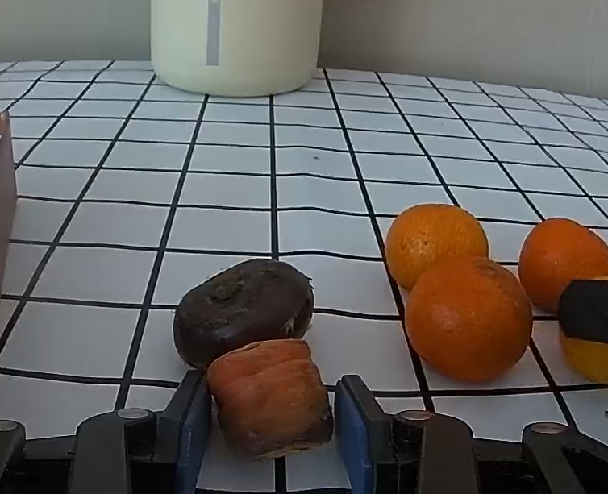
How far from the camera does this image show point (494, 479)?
0.091m

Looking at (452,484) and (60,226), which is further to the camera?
(60,226)

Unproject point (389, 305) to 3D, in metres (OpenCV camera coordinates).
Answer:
(0.032, 0.022, 0.225)

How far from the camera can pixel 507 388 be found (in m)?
0.189

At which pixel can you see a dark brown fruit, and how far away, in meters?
(243, 310), 0.171 meters

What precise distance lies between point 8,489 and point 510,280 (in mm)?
155

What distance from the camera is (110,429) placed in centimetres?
9.2

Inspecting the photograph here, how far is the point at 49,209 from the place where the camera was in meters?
0.267

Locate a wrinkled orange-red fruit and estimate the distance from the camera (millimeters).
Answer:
(272, 397), 135 millimeters

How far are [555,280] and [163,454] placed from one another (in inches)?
6.60

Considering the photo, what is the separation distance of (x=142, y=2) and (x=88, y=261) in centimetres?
36.6

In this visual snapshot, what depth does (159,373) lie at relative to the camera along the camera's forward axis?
0.183 m

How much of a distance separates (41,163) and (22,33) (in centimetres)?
28.9

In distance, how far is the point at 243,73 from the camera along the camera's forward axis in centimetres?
41.4

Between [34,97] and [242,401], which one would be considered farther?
[34,97]

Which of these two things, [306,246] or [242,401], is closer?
[242,401]

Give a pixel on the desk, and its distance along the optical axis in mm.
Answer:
[437,172], 340 mm

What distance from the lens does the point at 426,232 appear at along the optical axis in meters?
0.216

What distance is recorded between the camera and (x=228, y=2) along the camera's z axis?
0.387 metres

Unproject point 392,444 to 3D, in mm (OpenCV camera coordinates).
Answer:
(16, 35, 103)
